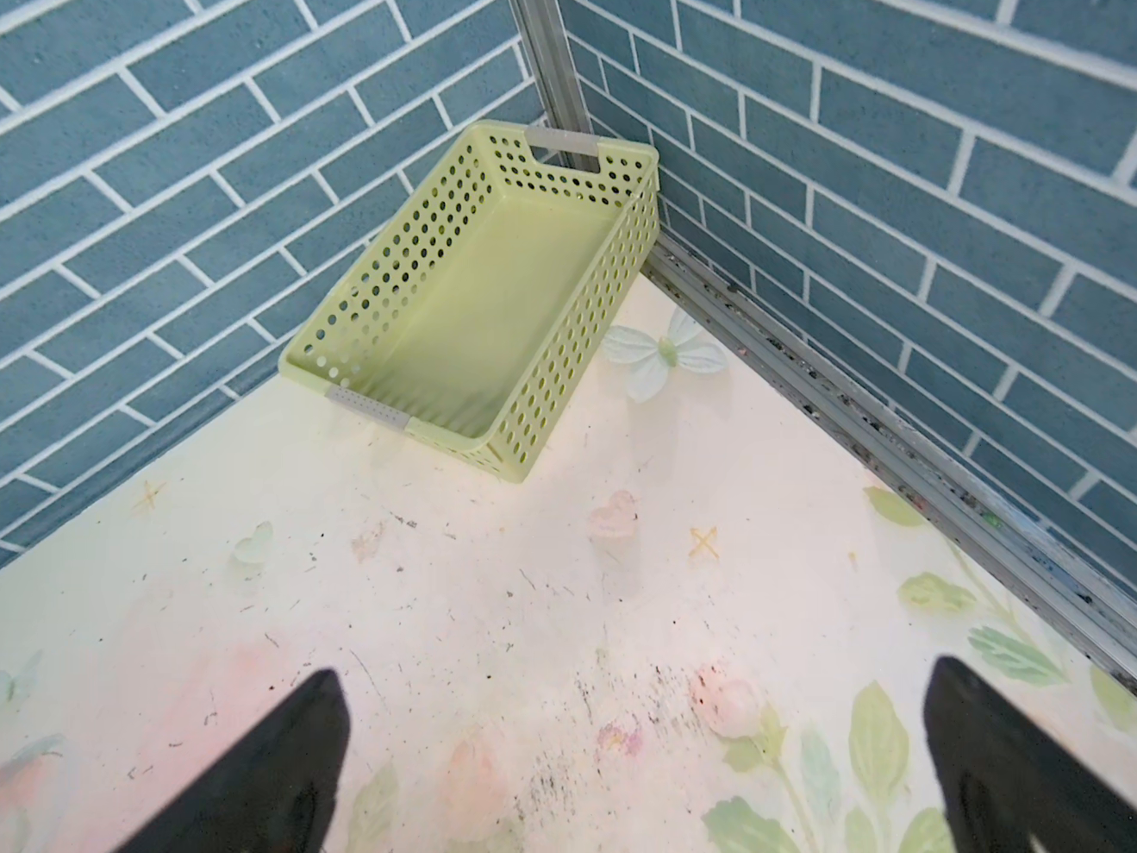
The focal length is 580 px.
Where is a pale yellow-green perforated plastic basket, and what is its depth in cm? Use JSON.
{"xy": [454, 333], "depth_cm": 55.3}
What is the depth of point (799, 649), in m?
0.361
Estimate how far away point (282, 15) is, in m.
0.435
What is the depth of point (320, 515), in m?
0.480
